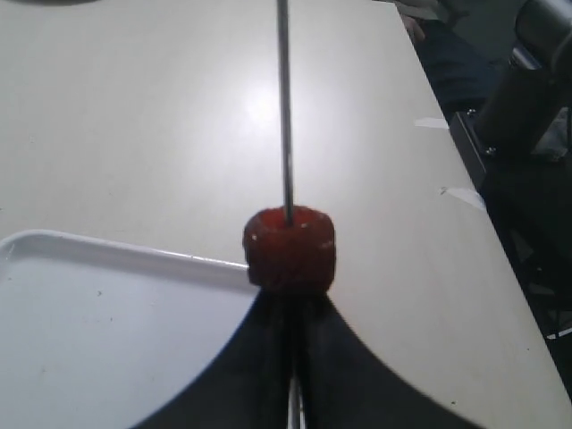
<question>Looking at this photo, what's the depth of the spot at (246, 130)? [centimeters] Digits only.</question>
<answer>47.2</answer>
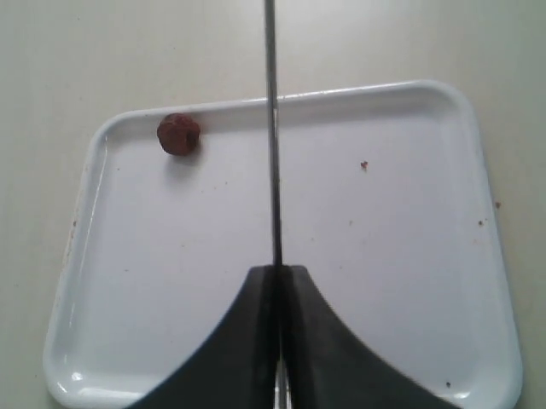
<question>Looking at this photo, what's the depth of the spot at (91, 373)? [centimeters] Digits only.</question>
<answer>24.7</answer>
